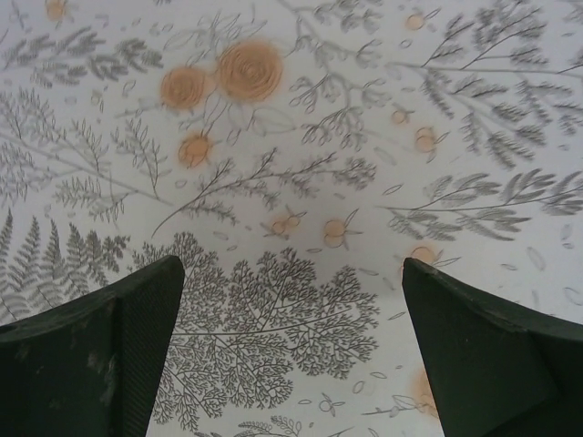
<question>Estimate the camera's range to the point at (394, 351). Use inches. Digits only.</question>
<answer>7.3</answer>
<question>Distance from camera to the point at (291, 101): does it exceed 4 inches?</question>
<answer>Yep</answer>
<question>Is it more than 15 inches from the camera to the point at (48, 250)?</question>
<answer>Nope</answer>
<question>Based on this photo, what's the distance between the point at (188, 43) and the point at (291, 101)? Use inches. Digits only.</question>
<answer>3.0</answer>
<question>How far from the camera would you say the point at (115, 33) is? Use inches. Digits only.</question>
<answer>8.7</answer>
